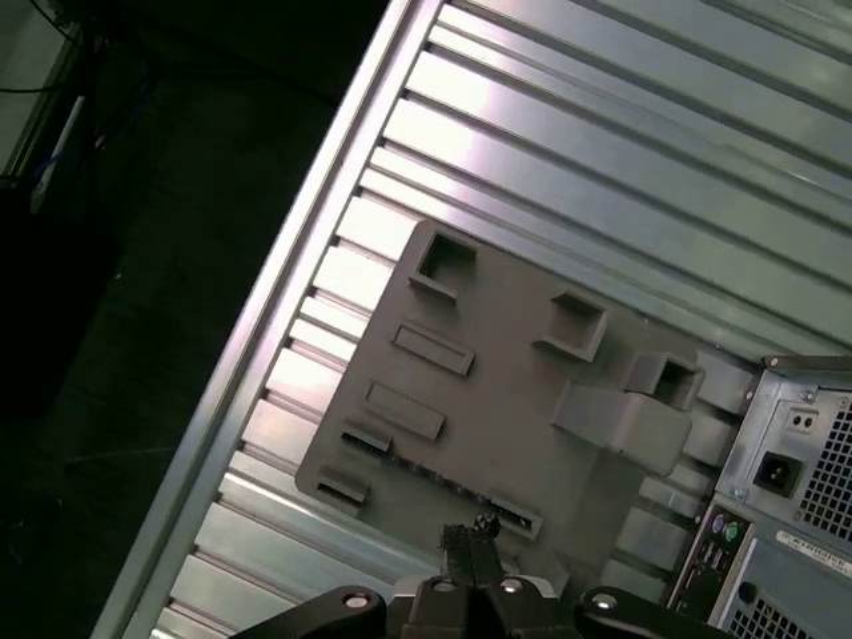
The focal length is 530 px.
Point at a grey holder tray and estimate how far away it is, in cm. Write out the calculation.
Position in the image: (454, 420)
Endpoints: (357, 349), (640, 483)
Size in the image = √((640 − 357)² + (483 − 349)²) = 313 px
True size ≈ 21.5 cm
Depth = focal length × true size / size in the image = 530 × 21.5 / 313 = 36.4 cm
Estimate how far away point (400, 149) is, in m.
0.381
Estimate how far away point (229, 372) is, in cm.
36.9
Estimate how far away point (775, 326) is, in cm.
37.0
